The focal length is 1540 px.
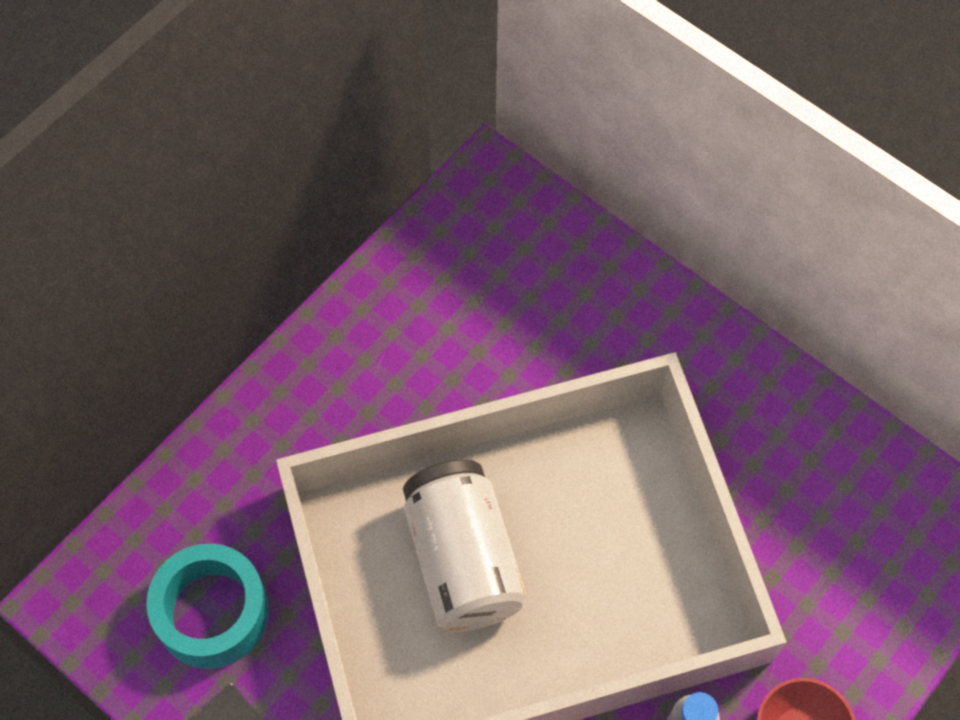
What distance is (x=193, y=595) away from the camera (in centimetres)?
147.9

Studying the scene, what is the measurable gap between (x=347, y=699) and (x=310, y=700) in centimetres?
8.7

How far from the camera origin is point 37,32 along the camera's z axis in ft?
9.338

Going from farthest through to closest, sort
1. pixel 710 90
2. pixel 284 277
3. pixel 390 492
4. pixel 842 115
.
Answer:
pixel 842 115, pixel 284 277, pixel 390 492, pixel 710 90

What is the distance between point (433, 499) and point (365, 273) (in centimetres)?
30.7

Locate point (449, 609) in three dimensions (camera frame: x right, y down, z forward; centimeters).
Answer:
(-2.8, 22.6, 139.4)

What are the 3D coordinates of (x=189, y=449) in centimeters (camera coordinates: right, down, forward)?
(-29.1, 9.0, 154.2)

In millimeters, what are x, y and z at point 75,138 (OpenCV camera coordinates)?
(-336, -184, 1280)

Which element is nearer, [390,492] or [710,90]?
[710,90]

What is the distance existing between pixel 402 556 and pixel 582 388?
0.783 ft

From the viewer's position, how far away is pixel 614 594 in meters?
1.476

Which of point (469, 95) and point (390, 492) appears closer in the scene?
point (390, 492)

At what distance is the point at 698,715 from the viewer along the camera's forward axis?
1316 mm

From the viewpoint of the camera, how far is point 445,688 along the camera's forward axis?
1.438 meters

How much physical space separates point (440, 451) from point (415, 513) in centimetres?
10.7

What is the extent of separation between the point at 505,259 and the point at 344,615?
0.418 metres

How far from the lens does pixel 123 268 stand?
1.474 m

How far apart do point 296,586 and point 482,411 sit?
0.807 feet

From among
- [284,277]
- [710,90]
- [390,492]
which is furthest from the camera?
[284,277]

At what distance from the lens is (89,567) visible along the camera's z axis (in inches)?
58.67

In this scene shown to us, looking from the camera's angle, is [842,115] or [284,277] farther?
[842,115]

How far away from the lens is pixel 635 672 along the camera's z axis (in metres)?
1.444

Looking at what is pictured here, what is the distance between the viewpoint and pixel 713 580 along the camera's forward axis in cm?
148.2
